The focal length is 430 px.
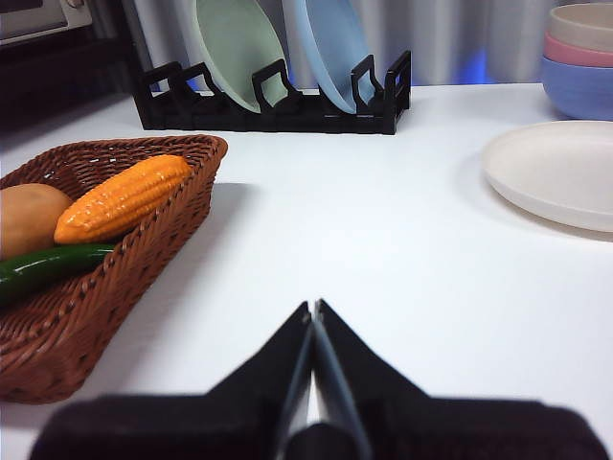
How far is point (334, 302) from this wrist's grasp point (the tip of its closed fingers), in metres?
0.166

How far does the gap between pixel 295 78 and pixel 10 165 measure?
0.465 m

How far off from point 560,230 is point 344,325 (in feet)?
0.932

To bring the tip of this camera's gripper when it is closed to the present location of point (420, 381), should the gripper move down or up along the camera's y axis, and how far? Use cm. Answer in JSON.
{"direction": "down", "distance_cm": 5.1}

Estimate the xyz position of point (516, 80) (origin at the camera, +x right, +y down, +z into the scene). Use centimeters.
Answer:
(31.3, -23.0, 67.1)

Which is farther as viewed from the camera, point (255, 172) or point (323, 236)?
point (255, 172)

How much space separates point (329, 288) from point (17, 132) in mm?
697

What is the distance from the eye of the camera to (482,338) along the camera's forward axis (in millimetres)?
249

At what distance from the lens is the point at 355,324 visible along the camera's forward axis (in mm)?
269

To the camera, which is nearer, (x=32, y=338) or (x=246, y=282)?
(x=32, y=338)

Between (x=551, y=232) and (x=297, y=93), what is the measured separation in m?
0.442

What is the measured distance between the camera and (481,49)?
68.7cm

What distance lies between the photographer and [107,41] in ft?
2.572

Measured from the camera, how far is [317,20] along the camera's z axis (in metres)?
0.541

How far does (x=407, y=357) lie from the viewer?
243mm

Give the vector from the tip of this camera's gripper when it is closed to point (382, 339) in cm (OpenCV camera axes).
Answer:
(4.0, 3.6, 13.3)

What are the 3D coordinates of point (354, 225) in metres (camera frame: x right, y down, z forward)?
(0.035, -0.003, 0.368)

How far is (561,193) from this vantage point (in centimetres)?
36.8

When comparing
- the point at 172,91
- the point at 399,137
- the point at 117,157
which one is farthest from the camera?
the point at 172,91

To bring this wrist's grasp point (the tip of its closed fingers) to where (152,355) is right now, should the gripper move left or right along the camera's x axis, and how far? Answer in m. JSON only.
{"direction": "left", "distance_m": 0.100}

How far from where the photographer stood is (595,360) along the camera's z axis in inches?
8.99

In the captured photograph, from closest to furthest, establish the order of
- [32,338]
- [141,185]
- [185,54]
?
[32,338] → [141,185] → [185,54]

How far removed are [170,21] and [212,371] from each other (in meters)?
0.733

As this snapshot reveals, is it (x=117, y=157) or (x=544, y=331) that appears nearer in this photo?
(x=544, y=331)

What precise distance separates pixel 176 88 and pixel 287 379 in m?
0.657

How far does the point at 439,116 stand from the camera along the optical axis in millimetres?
582

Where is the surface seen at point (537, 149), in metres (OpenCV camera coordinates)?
(0.223, -0.080, 0.434)
